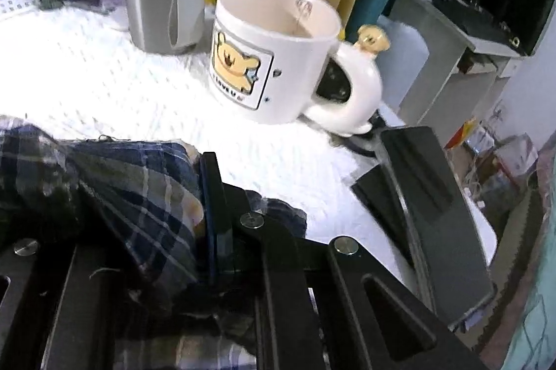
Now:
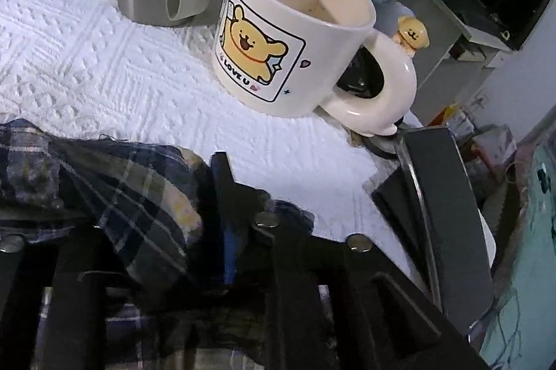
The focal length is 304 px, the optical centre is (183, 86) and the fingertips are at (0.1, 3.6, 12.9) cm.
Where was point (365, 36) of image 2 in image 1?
[328, 46]
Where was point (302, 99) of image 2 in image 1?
[283, 106]
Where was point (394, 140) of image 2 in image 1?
[372, 138]
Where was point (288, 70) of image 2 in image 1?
[264, 80]
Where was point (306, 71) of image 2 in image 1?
[279, 79]
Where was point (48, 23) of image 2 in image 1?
[73, 54]
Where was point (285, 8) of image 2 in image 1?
[254, 28]
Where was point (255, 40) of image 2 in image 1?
[235, 57]
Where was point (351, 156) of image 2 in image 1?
[331, 154]
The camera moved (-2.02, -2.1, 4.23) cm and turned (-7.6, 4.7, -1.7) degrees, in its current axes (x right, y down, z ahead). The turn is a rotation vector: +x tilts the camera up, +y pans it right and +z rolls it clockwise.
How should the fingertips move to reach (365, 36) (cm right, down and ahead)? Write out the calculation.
Match in image 1: (328, 46)
Lens distortion: too large to triangulate
Depth: about 15.2 cm
Right of the camera: about 10.5 cm
Down from the camera: about -2.9 cm
From the fingertips = (right, down, depth) - fingertips = (10.5, -2.9, 15.2) - (0.1, 3.6, 12.9) = (10.4, -6.5, 2.3) cm
Between the fingers? no
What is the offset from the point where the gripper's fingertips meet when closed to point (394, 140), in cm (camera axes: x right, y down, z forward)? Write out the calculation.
Match in image 1: (372, 138)
Lens distortion: too large to triangulate
Depth: about 17.3 cm
Right of the camera: about 14.8 cm
Down from the camera: about 3.8 cm
From the fingertips = (right, down, depth) - fingertips = (14.8, 3.8, 17.3) - (0.1, 3.6, 12.9) = (14.7, 0.2, 4.4) cm
Between the fingers? no
